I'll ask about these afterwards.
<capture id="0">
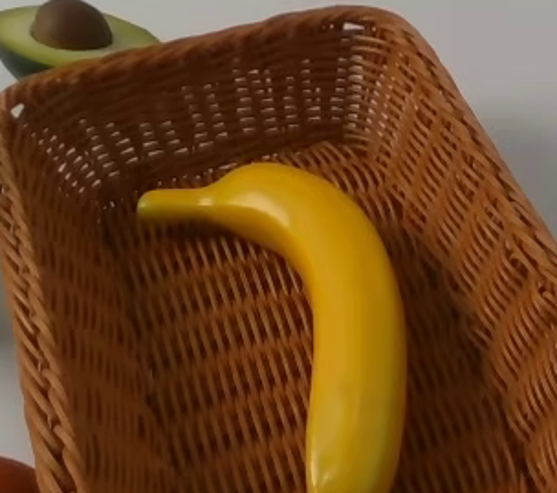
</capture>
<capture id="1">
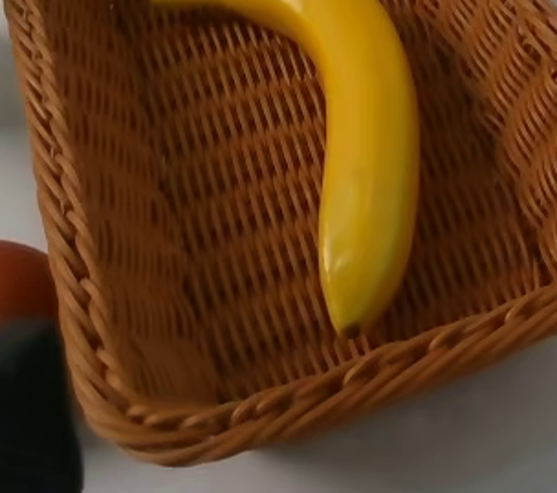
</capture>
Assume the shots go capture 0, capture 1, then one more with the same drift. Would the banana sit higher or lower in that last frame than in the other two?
higher

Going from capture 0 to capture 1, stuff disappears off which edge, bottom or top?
top

